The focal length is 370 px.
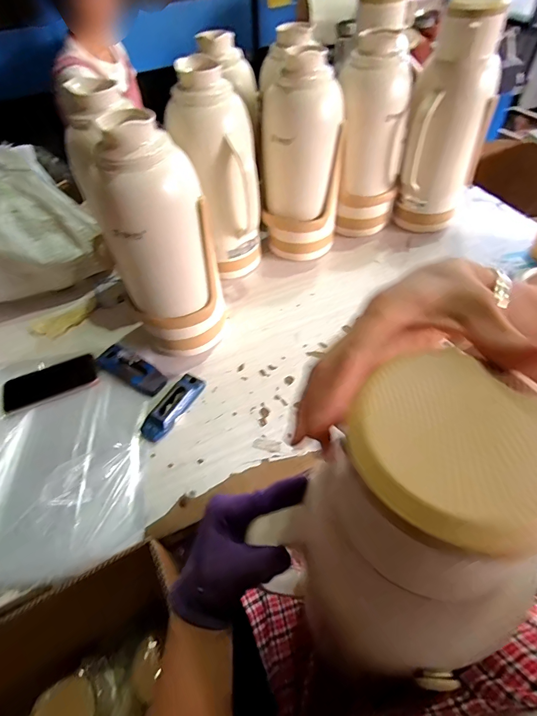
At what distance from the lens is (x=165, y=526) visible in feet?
1.719

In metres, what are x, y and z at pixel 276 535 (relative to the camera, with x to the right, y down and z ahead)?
(0.006, 0.129, 0.270)

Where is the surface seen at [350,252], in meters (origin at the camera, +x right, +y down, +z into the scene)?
(0.201, -0.258, 0.913)

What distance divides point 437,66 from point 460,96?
2.79 inches

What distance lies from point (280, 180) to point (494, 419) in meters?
0.732

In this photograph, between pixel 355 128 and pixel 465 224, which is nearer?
pixel 355 128

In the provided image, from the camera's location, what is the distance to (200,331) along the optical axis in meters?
0.674

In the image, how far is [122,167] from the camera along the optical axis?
18.13 inches

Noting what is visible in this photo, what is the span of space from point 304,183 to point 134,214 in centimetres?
41.3

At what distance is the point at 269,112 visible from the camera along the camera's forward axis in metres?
0.686

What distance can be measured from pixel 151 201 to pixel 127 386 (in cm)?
32.9

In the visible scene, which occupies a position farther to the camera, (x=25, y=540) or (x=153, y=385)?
(x=153, y=385)

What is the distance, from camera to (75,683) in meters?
0.640

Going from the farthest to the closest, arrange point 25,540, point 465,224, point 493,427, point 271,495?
point 465,224 → point 25,540 → point 271,495 → point 493,427

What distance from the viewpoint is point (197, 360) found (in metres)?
0.721

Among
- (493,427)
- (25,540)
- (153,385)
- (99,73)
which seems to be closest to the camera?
(493,427)

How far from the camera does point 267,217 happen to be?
0.837 m

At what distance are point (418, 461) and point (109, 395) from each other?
616mm

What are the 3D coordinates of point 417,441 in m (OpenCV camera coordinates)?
(0.066, 0.037, 0.165)

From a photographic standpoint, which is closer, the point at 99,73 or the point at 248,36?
the point at 99,73

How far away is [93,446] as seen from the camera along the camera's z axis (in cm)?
60.0

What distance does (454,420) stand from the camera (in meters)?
0.171

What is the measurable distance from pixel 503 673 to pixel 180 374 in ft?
1.882
